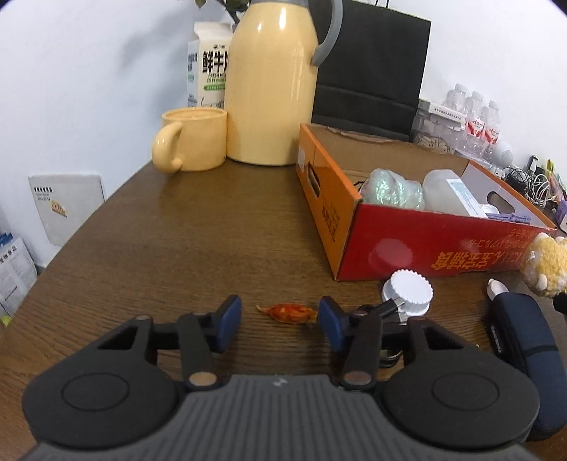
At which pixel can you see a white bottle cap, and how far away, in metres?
[411, 291], 0.178 metres

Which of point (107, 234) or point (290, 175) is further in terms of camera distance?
point (290, 175)

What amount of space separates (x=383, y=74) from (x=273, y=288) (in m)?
0.469

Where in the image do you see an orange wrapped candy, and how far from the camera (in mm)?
(288, 313), 162 mm

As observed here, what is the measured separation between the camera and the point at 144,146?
62.8cm

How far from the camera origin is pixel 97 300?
0.158 meters

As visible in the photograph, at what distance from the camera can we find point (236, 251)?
0.731 ft

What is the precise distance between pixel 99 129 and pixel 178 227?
2.076 feet

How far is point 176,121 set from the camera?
301 mm

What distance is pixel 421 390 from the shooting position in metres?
0.049

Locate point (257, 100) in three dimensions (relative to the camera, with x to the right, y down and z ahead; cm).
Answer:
(-3.3, -18.8, 33.1)

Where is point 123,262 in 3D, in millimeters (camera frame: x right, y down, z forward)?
(-133, 22, 194)

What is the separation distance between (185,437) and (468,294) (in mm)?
257

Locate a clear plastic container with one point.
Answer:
[448,193]

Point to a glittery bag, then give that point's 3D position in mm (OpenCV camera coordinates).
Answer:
(393,186), at (110, -49, 239)

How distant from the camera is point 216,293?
0.183 meters

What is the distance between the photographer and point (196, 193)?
0.986ft

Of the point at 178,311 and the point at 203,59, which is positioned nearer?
the point at 178,311

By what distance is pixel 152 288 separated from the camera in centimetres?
17.7

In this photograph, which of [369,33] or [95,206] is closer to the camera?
[369,33]

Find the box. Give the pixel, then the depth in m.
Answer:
(408, 245), 0.183 m

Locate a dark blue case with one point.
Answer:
[525,340]

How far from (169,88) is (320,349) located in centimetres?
65.8
